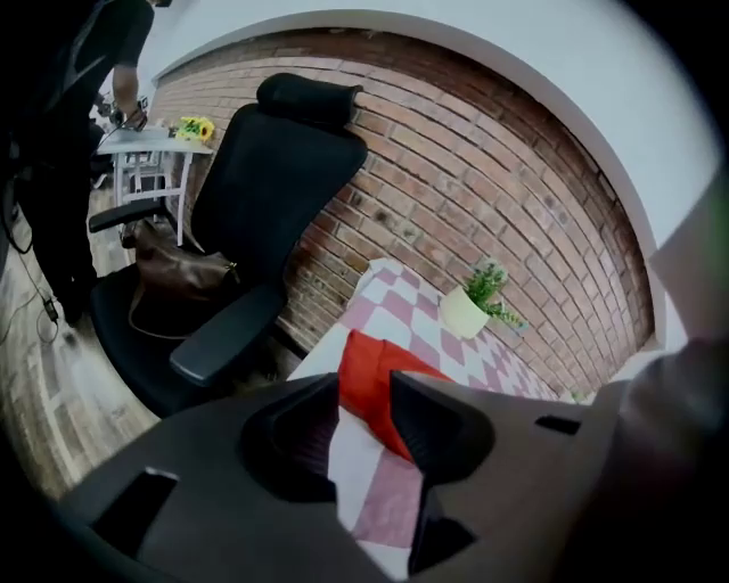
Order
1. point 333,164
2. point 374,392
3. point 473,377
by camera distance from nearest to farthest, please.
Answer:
1. point 374,392
2. point 473,377
3. point 333,164

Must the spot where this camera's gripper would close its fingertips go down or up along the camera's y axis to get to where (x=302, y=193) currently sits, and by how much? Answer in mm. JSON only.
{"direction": "up", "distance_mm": 309}

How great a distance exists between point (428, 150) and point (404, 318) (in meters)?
0.466

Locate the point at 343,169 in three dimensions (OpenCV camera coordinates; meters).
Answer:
(-0.055, -0.307, 0.380)

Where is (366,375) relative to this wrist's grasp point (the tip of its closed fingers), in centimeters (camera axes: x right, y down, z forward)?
(-0.7, 2.7, 4.3)

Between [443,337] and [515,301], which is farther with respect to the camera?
[515,301]

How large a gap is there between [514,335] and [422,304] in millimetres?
448

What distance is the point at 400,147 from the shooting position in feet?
1.341

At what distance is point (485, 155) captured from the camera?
346 mm

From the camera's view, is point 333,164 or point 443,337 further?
point 333,164

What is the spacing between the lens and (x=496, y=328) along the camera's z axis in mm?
518

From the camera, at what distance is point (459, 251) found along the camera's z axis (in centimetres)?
47.3

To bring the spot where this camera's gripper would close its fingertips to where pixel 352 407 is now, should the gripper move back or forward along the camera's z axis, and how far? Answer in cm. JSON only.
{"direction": "forward", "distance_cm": 2.2}

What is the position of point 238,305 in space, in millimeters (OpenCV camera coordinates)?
(-244, 29, 288)

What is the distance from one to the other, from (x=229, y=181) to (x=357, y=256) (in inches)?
19.18

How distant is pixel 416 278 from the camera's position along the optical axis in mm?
507

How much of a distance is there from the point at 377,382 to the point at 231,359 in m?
0.219

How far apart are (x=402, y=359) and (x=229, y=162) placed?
0.708 meters

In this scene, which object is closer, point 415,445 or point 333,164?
point 415,445

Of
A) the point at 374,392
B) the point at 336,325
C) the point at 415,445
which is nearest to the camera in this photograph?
the point at 415,445

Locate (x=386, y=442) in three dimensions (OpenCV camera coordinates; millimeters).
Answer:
(18, 132, 120)

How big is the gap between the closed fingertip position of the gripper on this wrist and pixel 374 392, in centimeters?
5.1

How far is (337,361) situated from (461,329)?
1.047 feet

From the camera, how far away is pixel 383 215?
0.503m

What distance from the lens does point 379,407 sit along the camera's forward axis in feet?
0.437

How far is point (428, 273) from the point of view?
0.528 metres

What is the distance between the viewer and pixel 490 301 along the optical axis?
0.492 meters
